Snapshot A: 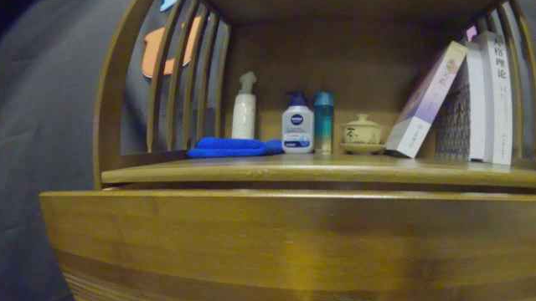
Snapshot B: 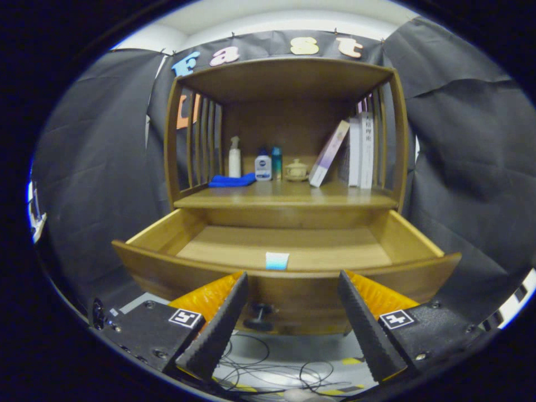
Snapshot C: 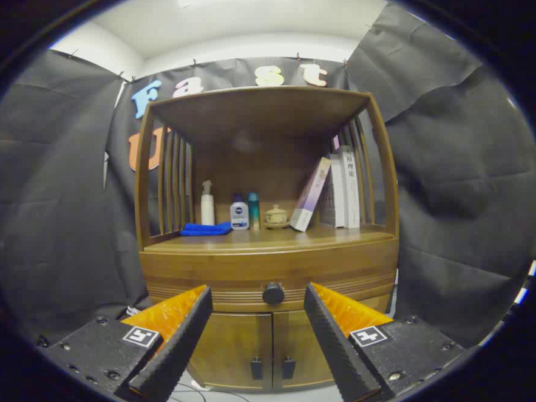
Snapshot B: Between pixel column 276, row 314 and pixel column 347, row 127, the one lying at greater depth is pixel column 347, row 127.
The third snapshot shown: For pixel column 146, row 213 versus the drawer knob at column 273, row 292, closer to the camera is the drawer knob at column 273, row 292.
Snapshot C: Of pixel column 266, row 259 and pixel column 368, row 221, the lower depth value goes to pixel column 266, row 259.
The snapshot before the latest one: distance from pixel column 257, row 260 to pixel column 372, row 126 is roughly 50.8 cm
